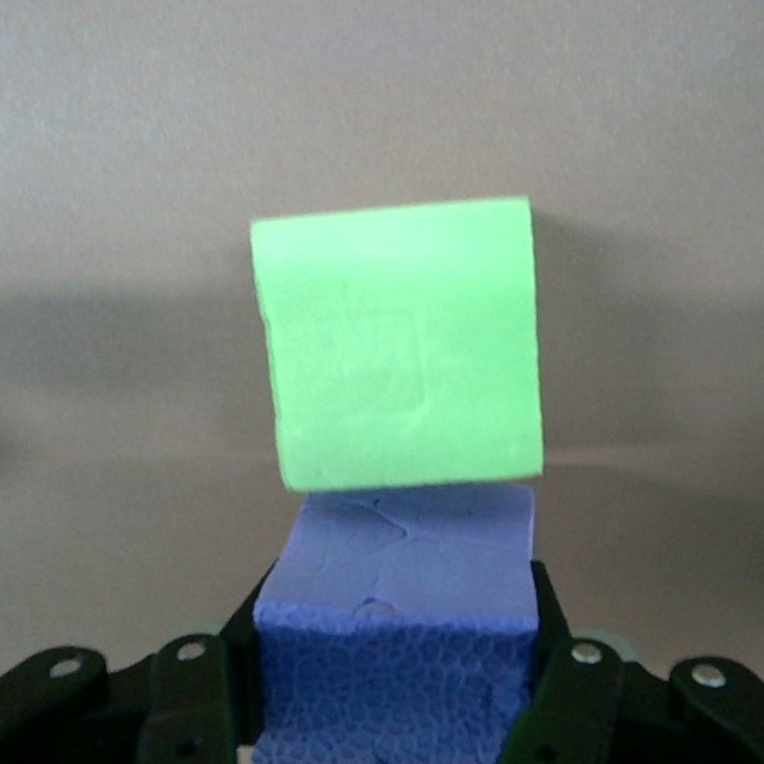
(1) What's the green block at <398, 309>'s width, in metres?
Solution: About 0.057 m.
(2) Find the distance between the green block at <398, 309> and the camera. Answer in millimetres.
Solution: About 137 mm.
